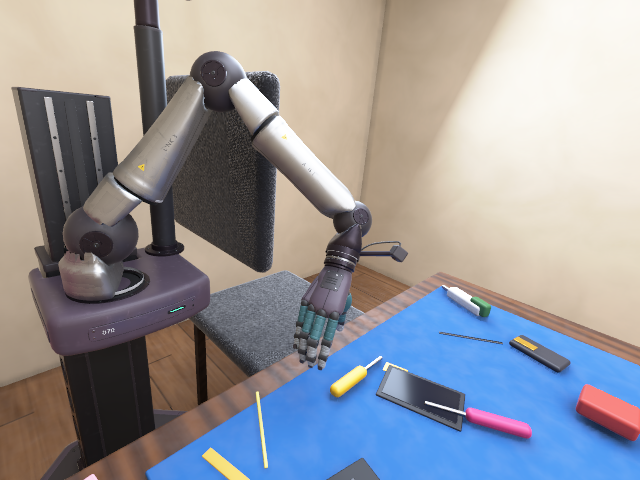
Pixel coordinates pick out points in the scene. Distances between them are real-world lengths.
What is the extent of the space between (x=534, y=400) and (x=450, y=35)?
2.276 metres

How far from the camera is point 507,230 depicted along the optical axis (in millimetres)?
2142

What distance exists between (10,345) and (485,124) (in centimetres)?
277.5

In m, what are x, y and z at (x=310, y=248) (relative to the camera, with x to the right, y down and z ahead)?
(-0.076, 0.068, 2.660)

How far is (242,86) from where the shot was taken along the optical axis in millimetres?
565

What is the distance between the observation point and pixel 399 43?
7.934 ft

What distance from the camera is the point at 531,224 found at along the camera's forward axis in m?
2.041

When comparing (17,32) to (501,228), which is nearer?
(17,32)

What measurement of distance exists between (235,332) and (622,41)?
7.388ft

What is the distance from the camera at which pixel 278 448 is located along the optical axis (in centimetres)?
52.9

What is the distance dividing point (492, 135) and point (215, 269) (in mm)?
1948

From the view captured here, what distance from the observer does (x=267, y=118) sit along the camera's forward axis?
575 millimetres

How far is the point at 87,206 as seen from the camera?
0.562 m

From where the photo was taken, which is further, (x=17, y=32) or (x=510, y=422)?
(x=17, y=32)

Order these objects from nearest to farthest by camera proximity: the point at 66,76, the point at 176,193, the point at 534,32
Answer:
the point at 176,193
the point at 66,76
the point at 534,32

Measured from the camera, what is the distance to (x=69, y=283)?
22.43 inches

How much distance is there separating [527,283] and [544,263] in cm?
16.8

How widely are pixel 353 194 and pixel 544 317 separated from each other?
198.2 cm

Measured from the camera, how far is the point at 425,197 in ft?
8.196

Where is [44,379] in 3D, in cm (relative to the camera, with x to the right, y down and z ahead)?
(-126.7, 64.1, 151.9)

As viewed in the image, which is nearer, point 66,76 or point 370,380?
point 370,380

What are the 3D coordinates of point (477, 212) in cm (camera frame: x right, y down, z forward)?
(107.4, -18.8, 225.3)

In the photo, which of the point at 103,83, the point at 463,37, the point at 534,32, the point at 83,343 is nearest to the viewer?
the point at 83,343
